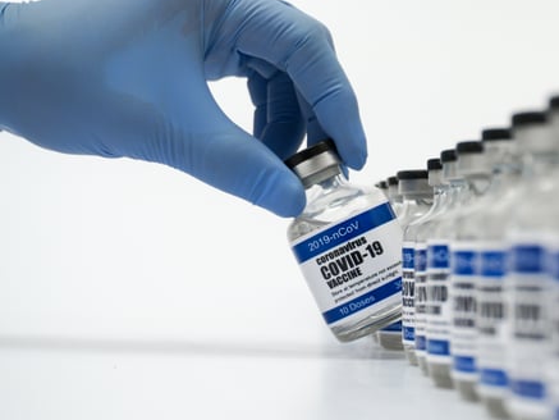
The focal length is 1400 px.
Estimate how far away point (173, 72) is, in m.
0.47
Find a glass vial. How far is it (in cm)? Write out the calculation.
Pixel: (346, 247)
Edge pixels: (315, 145), (371, 332)
Span in pixels = sqrt((371 - 315)^2 + (332 - 145)^2) = 195 px
True span: about 6.0 cm
Distance from the camera = focal length * true span / span in pixels = 1400 * 6.0 / 195 = 43.1 cm
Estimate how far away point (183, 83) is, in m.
0.47
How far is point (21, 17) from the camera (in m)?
0.49
